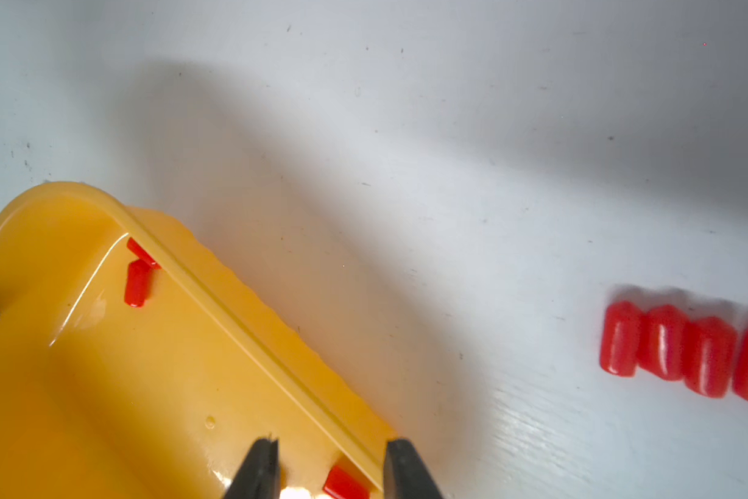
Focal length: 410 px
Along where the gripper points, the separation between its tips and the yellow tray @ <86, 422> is 111 mm.
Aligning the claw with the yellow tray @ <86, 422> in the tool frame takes 145 mm to the left and 122 mm down.
